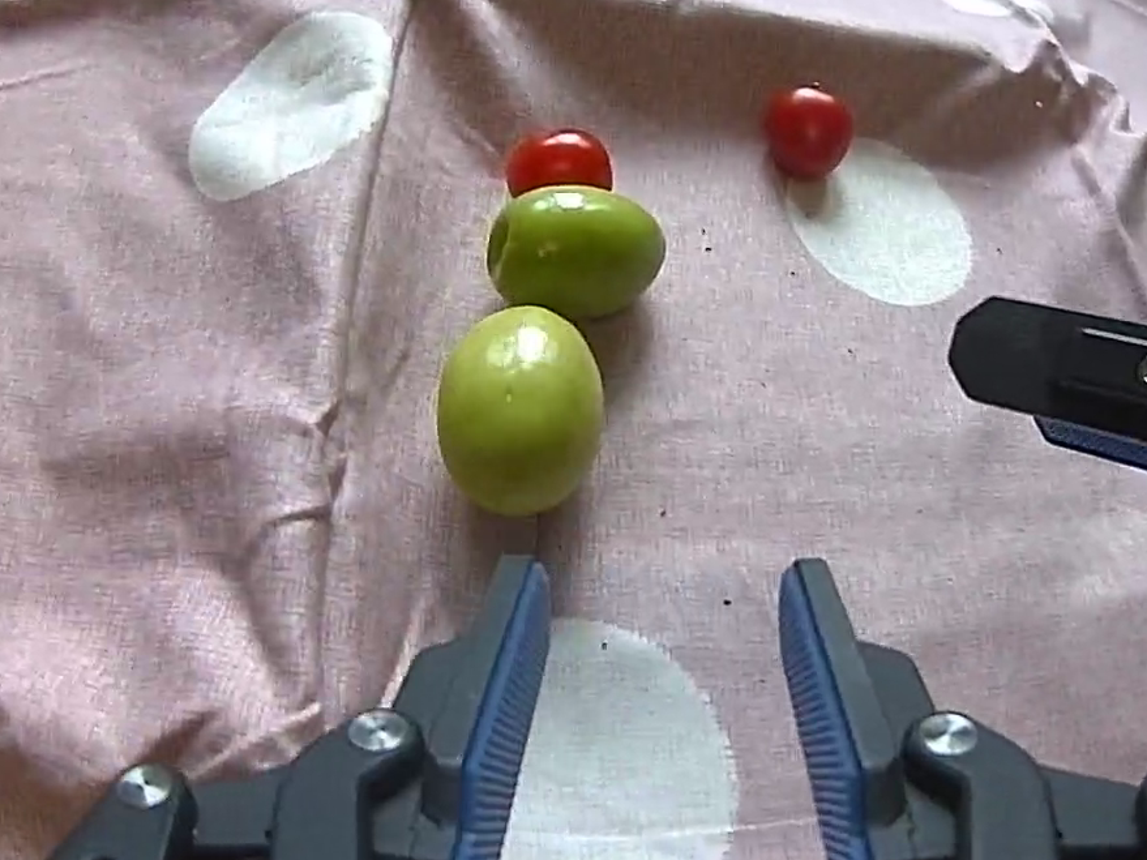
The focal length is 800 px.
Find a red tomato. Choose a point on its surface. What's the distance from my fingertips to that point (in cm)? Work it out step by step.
Where the fingertips would meet: pixel (672, 590), depth ≈ 13.1 cm
Red tomato: pixel (565, 154), depth ≈ 20.0 cm
Forward = object depth - fingertip depth = 20.0 - 13.1 = 6.9 cm
Right of the fingertips ≈ -2.8 cm
Down from the fingertips ≈ -9.3 cm
Total distance = √(forward² + right² + down²) = √(6.9² + (-2.8)² + (-9.3)²) = 11.9 cm
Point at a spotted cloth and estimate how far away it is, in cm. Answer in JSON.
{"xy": [35, 367], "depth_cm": 15.3}
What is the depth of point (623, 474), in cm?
18.1
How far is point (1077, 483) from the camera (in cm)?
20.9
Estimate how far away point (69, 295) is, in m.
0.165
